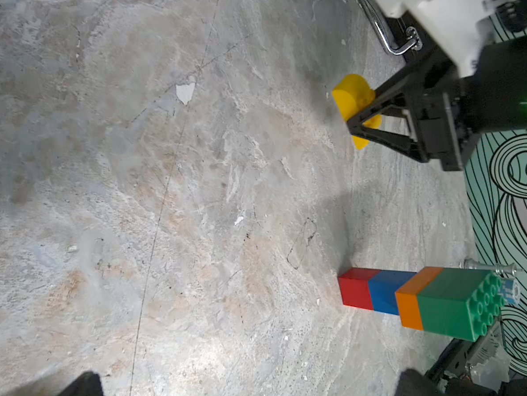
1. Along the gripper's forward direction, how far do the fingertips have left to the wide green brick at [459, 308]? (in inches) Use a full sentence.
Along where the gripper points, the separation between its tips and the wide green brick at [459, 308] is 4.6 in.
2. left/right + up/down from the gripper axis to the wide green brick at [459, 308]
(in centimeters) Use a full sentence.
In the gripper's frame, pointing the fingers straight at the wide green brick at [459, 308] calls for a shift of 16.7 cm to the right and 8.3 cm down.
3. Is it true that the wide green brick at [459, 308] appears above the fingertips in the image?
Yes.
